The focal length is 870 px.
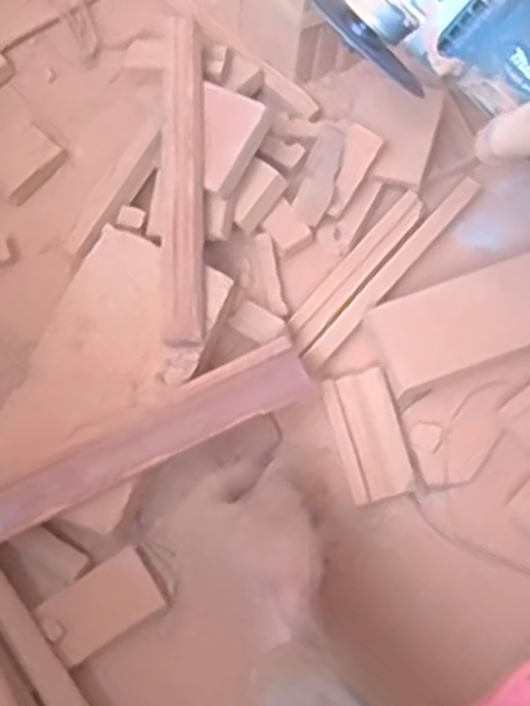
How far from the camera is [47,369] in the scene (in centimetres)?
56.1

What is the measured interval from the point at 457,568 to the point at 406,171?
0.283m

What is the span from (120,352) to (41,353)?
5.1cm

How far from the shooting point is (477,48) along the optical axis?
46.0 cm

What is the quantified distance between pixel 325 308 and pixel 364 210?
0.250 feet

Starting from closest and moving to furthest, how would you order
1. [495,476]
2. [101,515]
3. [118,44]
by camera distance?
[101,515]
[495,476]
[118,44]

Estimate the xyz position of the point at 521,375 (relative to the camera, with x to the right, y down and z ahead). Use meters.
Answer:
(0.181, 0.017, 0.619)

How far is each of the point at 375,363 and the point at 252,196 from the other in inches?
5.76

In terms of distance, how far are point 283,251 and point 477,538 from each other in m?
0.244

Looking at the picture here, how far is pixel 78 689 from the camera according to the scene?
0.523 m

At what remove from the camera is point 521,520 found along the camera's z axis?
58.1 cm

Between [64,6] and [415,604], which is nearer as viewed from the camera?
[415,604]

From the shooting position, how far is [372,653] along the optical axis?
561 mm

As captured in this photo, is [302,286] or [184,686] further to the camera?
[302,286]

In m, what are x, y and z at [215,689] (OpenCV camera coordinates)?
(-0.032, 0.219, 0.553)

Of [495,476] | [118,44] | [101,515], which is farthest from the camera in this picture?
[118,44]

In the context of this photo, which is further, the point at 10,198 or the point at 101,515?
the point at 10,198

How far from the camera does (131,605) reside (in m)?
0.551

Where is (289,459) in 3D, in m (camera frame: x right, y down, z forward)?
(0.017, 0.074, 0.598)

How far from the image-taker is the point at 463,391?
615 millimetres

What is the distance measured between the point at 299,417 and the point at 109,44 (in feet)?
1.099

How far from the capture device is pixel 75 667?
0.539 meters

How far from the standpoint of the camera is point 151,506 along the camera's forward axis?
58.5cm
